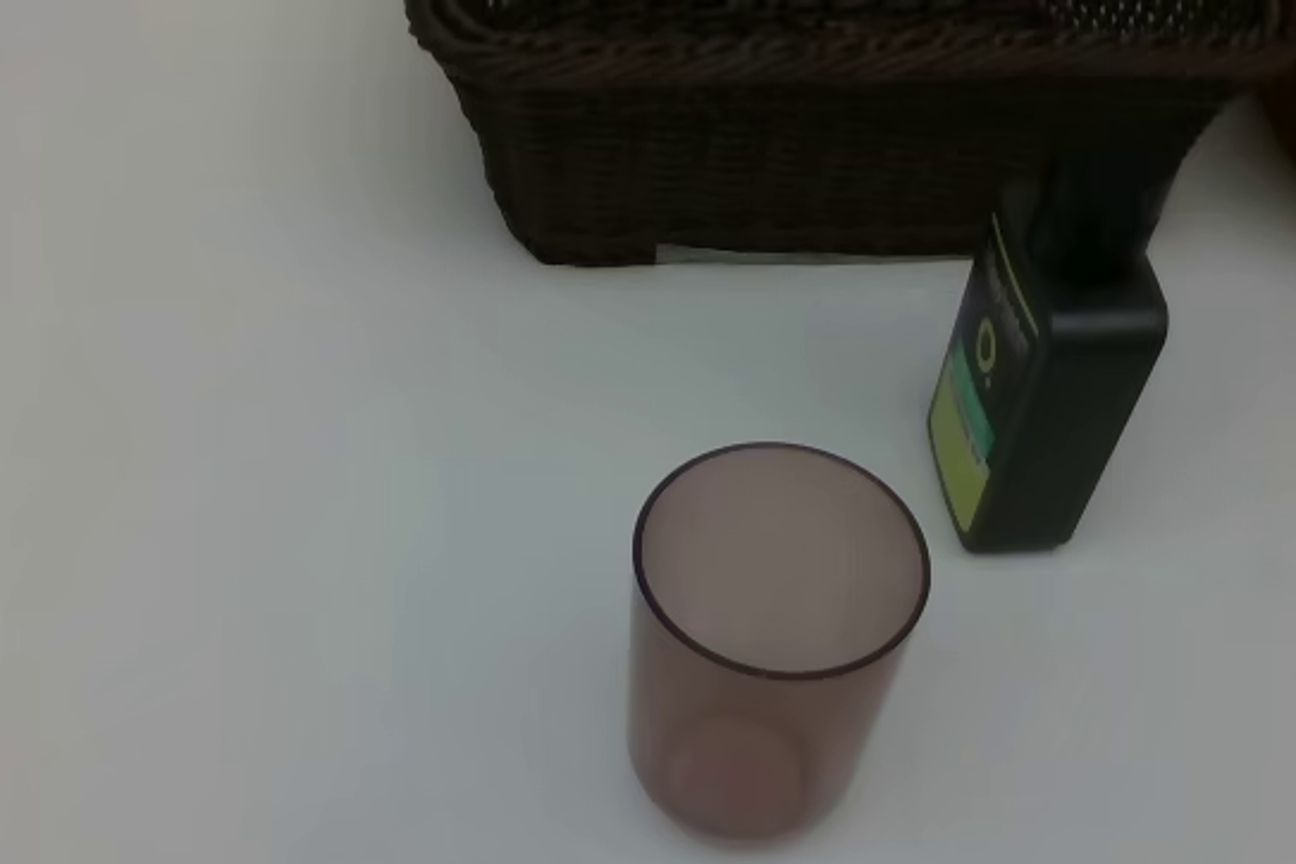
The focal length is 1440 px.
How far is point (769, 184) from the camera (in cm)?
52.3
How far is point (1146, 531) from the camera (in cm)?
49.1
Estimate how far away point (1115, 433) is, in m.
0.425
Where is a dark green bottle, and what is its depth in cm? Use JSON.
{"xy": [1058, 344], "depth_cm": 39.3}
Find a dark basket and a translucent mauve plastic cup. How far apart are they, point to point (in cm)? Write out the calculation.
Dark basket: pixel (643, 125), depth ≈ 49.0 cm
Translucent mauve plastic cup: pixel (781, 562), depth ≈ 38.5 cm
Difference in the image plane ≈ 15.3 cm
Depth difference = 49.0 - 38.5 = 10.5 cm
Distance = √(difference in the image plane² + depth difference²) = √(15.3² + 10.5²) = 18.6 cm
